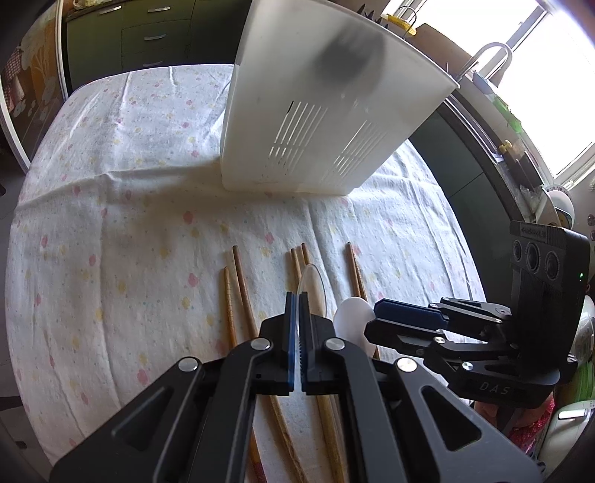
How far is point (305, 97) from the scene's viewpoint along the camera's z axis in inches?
4.32

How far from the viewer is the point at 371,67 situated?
9.1 cm

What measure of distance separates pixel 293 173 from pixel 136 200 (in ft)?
0.432

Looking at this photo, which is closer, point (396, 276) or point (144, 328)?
point (144, 328)

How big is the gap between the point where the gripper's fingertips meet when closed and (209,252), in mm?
74

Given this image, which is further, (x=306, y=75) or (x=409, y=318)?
(x=409, y=318)

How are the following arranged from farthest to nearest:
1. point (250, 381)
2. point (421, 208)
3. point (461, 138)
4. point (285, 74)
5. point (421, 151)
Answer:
point (421, 151)
point (461, 138)
point (421, 208)
point (285, 74)
point (250, 381)

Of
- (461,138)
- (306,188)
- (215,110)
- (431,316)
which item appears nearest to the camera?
(431,316)

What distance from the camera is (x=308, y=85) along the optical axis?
0.102 metres

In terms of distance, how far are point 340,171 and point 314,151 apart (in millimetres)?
39

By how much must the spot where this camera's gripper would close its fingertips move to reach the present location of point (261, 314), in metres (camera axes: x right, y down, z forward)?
(-0.024, 0.015, 0.023)

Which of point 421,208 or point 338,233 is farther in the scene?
point 421,208

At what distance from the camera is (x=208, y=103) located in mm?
224

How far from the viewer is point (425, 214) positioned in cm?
28.1

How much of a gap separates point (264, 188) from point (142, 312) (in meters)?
0.136

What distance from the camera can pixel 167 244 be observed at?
148mm

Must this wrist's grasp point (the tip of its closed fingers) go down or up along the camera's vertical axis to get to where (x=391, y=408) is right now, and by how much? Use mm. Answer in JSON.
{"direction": "down", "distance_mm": 18}

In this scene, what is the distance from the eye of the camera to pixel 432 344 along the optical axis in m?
0.109

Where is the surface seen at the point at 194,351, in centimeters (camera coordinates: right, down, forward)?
(-6.6, 7.0, 12.7)

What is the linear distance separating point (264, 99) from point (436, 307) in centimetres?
18.9

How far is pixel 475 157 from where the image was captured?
1.447ft

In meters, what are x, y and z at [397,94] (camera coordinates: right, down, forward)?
(0.063, -0.092, 0.110)

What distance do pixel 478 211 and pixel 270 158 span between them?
627 mm

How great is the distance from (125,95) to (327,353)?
348 mm

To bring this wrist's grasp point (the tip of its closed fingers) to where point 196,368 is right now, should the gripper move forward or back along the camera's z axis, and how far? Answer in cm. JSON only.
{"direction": "back", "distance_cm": 6.7}

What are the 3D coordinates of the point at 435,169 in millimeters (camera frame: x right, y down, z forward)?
(416, -222, 566)

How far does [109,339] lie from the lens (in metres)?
0.105
